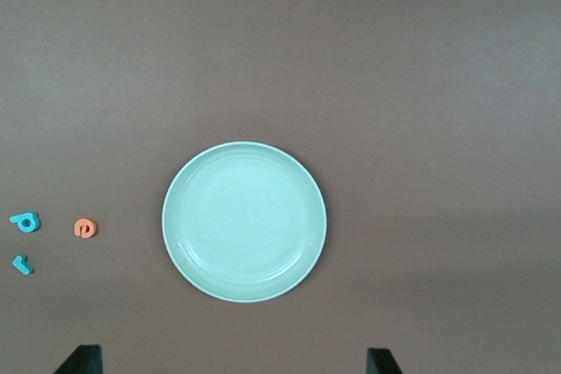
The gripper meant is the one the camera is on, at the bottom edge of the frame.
(1) Along the gripper's pointing direction, how far is the fingertip plane from the green plate at (x=243, y=210)?
a: 0.202 m
b: 0.399 m
Solution: b
